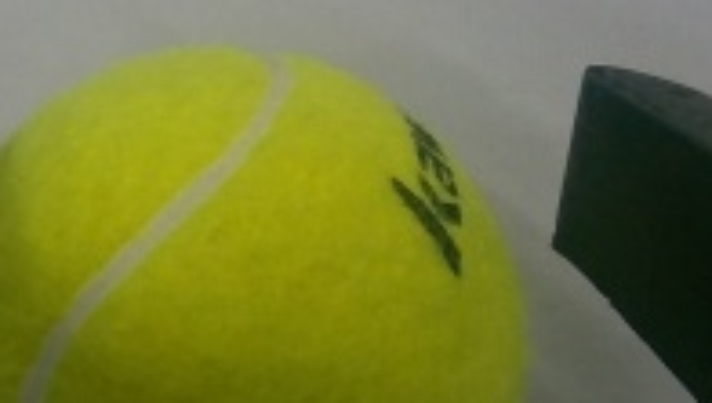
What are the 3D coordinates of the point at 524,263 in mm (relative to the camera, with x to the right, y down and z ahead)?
(25, 9, 127)

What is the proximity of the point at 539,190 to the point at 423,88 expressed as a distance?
0.081ft

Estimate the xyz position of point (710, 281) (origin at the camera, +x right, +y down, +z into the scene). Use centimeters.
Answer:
(3.3, 0.7, 8.5)

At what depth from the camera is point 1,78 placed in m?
0.141

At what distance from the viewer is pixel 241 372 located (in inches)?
2.62

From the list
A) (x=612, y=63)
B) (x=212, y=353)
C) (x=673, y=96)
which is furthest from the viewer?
(x=612, y=63)

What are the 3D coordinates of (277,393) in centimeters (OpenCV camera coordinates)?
(-0.7, 1.6, 6.7)

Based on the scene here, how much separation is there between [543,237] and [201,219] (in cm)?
7.2

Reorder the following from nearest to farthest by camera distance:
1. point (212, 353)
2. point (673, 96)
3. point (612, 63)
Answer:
point (212, 353), point (673, 96), point (612, 63)

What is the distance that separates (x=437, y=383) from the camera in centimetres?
7.3

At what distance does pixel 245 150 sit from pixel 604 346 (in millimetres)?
72

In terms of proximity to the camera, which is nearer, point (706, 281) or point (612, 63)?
point (706, 281)

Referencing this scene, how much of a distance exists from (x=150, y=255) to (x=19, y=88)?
9.0 centimetres

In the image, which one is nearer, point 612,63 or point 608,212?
point 608,212

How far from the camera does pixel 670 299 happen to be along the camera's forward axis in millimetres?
90

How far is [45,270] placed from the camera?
0.070m

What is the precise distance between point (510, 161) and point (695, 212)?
47mm

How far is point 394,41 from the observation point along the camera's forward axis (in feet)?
0.456

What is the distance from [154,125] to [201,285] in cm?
1.7

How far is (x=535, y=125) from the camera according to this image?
0.437 ft

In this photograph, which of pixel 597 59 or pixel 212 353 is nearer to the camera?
pixel 212 353

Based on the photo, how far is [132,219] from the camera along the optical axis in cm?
6.9

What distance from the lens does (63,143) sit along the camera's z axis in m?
0.076
